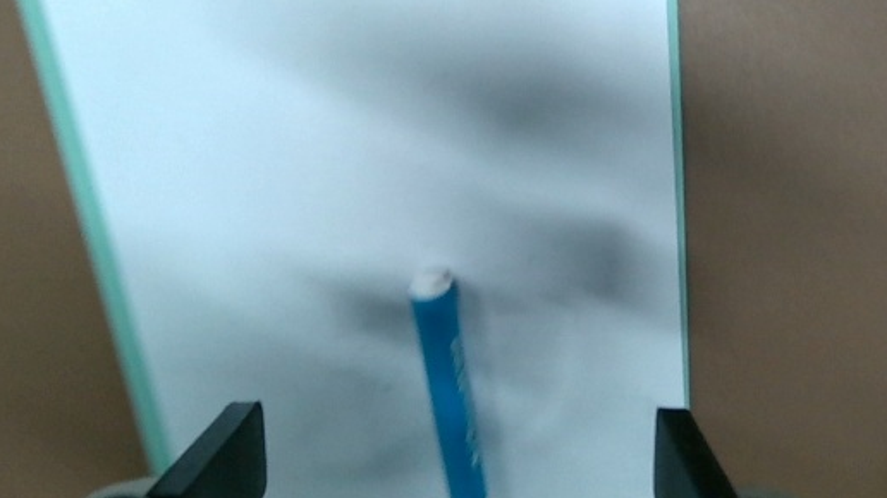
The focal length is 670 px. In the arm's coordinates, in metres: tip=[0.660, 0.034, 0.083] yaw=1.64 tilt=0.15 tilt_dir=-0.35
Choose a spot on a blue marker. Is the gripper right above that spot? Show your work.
Blue marker: pixel (434, 297)
Going straight down, the gripper lands at: (491, 285)
Gap right in the picture ~ -0.020 m
Gap up in the picture ~ 0.000 m
Picture right, in the arm's axes = (cos(yaw), sin(yaw)) = (cos(1.64), sin(1.64)) = (-0.069, 0.998)
Picture up, in the arm's axes = (-sin(yaw), cos(yaw)) = (-0.998, -0.069)
Move = gap right * picture right + gap up * picture up = -0.020 * (-0.069, 0.998) + 0.000 * (-0.998, -0.069) = (0.001, -0.020) m
Target = tip + move = (0.660, 0.034) + (0.001, -0.020) = (0.661, 0.014) m
Distance to move = sqrt(0.001**2 + (-0.020)**2) = 0.02002 m
Lined up (within 0.02 m)? 0.02002 >= 0.02, so no
